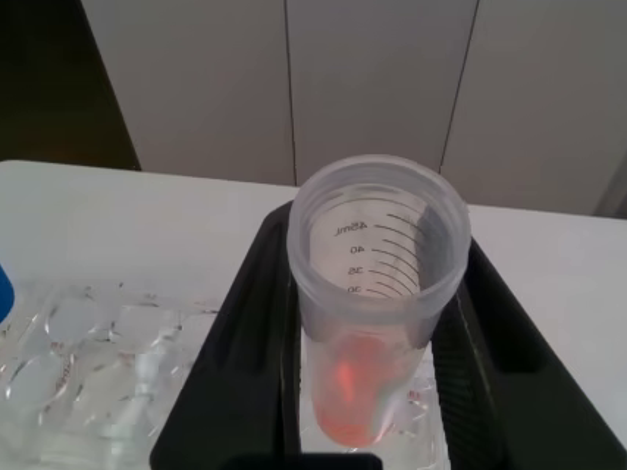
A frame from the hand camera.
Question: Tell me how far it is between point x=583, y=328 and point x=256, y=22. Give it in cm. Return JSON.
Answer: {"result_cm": 92.5}

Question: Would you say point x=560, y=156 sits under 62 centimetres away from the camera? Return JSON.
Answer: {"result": false}

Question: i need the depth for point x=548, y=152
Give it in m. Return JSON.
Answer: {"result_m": 0.956}

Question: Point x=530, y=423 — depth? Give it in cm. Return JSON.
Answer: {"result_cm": 7.0}

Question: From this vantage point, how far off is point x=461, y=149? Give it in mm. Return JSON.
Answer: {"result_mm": 1152}

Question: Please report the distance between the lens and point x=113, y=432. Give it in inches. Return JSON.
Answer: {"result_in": 9.4}

